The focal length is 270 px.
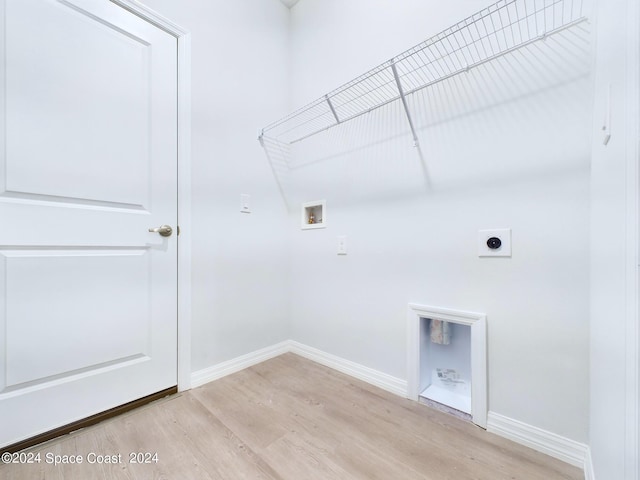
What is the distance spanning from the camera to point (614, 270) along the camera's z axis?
65 centimetres

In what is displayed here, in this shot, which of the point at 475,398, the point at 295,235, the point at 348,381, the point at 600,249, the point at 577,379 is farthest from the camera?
the point at 295,235

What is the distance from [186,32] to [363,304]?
1.91 meters

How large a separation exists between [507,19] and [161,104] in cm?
174

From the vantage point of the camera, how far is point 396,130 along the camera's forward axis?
152 centimetres

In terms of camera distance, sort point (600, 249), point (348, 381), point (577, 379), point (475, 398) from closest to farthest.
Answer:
point (600, 249)
point (577, 379)
point (475, 398)
point (348, 381)

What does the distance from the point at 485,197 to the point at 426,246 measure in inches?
13.8

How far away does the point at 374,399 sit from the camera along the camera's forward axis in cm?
144

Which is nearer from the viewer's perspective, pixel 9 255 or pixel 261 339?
pixel 9 255

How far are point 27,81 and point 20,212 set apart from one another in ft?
1.77

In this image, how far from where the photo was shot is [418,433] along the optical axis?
3.84 feet

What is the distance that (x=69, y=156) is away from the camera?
3.92ft

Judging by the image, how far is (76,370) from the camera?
3.95 ft

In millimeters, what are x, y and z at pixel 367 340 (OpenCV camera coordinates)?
(291, 617, 1641)

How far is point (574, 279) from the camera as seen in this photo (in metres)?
1.02

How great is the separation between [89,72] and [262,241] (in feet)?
4.07

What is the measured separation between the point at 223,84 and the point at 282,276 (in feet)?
4.53

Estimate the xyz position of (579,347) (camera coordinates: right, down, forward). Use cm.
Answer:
(98, 41, 101)

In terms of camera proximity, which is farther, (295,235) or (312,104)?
(295,235)

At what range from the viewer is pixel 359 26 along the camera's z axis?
1.69m

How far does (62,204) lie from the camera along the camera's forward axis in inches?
46.6

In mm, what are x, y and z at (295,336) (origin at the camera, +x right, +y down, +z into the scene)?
(-189, 744, 2062)
